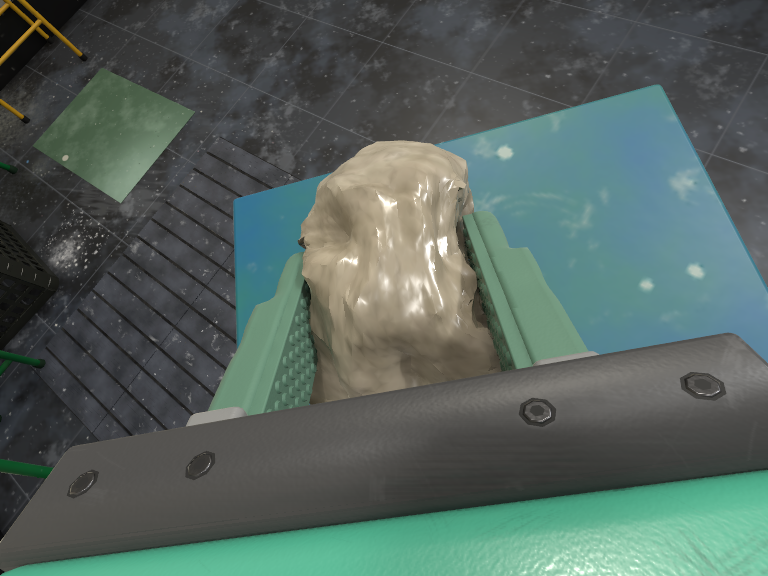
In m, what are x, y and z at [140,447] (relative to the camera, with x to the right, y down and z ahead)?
(-0.041, 0.027, 0.071)

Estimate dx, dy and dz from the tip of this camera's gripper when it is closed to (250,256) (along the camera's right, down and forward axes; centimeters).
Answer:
(-10.4, -1.3, 16.9)

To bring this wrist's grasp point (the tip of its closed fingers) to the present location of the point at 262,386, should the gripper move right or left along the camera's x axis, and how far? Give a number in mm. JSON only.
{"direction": "left", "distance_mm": 31}

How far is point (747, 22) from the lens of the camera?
1.014 metres

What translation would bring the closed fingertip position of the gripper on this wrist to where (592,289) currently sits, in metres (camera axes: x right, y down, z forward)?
(0.124, 0.012, 0.107)

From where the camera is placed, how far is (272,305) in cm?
12.4

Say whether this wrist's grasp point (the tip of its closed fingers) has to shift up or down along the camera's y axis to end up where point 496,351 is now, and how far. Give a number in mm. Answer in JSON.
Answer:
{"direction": "down", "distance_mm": 28}

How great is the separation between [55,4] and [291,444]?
2234 millimetres

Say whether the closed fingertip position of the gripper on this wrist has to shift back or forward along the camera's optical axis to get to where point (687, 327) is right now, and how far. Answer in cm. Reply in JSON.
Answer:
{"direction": "forward", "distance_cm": 8.9}

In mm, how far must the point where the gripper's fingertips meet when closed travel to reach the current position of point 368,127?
1089

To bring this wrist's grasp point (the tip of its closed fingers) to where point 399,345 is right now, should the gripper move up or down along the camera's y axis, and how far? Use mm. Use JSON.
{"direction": "down", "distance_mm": 27}

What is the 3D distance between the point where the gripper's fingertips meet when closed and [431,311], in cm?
4.4

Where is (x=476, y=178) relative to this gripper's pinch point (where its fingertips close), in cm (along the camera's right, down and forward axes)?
(6.3, -6.7, 14.9)

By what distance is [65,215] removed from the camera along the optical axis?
1291mm

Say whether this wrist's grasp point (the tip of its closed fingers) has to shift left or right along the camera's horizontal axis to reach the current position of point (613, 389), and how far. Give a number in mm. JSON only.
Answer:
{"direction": "right", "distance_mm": 28}

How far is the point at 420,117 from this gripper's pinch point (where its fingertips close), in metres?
1.075

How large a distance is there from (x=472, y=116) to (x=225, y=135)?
71.8cm

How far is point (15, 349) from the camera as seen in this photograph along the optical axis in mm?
1160

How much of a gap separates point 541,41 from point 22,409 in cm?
165.9

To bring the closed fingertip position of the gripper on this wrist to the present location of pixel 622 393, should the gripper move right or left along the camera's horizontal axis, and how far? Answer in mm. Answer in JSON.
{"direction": "right", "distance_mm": 29}
